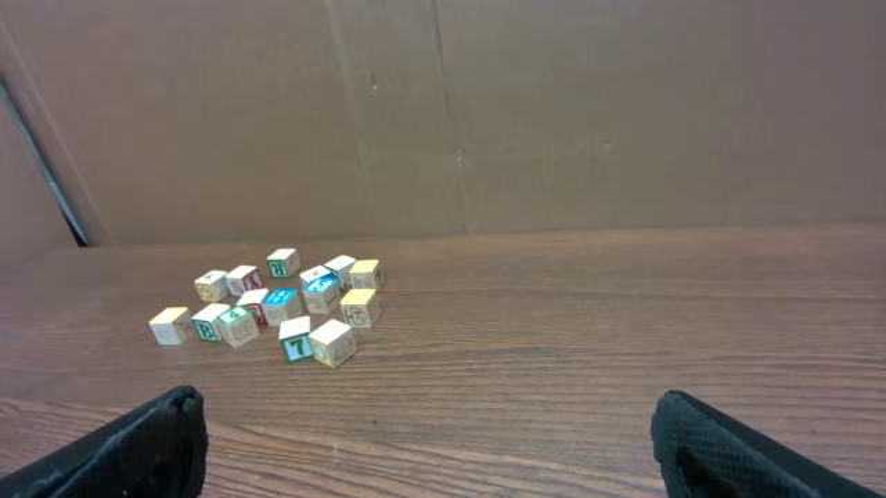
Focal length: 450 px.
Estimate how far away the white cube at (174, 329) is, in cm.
51.2
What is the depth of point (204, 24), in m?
0.647
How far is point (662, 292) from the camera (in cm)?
44.5
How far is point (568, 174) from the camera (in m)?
0.581
